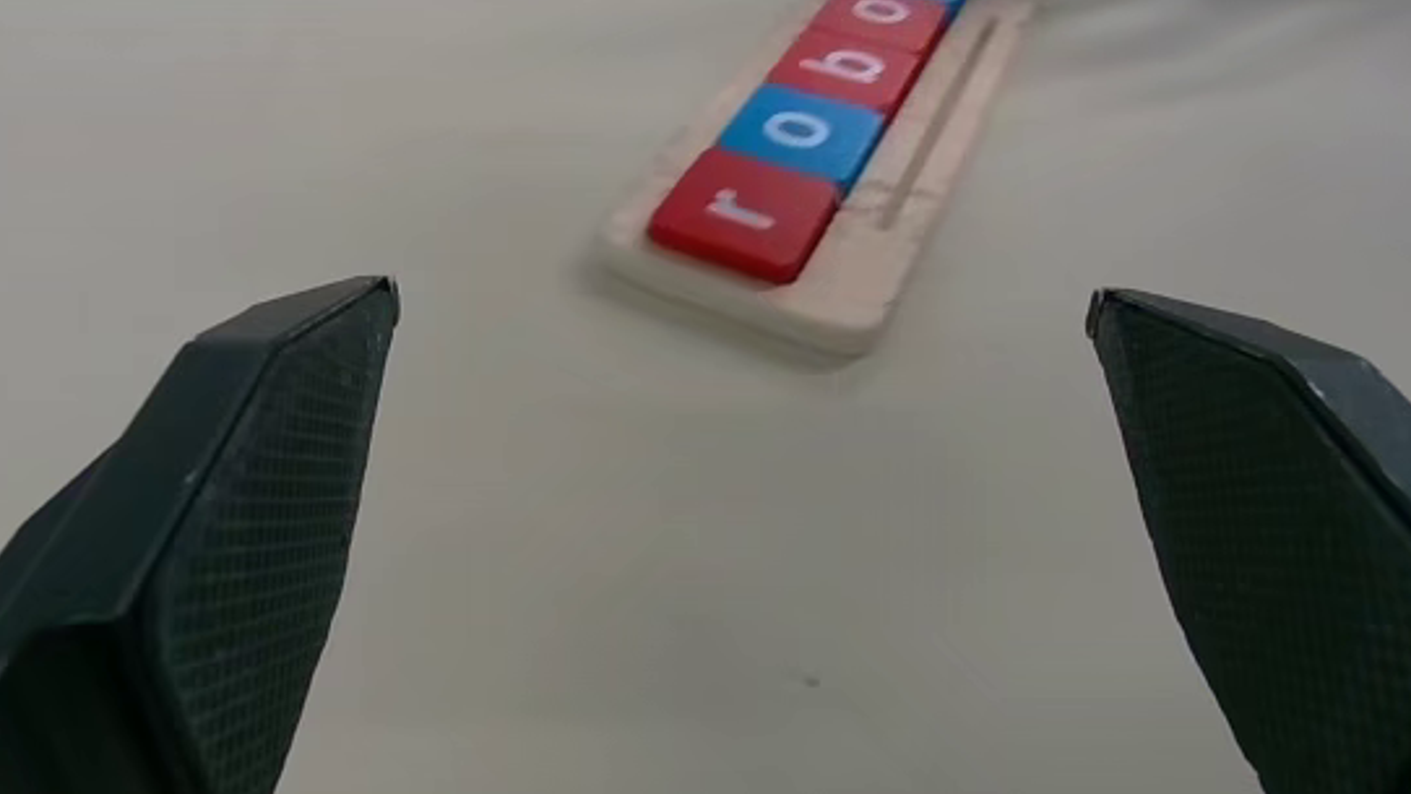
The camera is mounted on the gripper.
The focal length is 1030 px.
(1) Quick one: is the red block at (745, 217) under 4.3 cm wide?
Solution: Yes
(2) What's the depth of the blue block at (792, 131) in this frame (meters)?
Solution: 0.236 m
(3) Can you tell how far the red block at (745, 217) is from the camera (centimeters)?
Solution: 21.1 cm
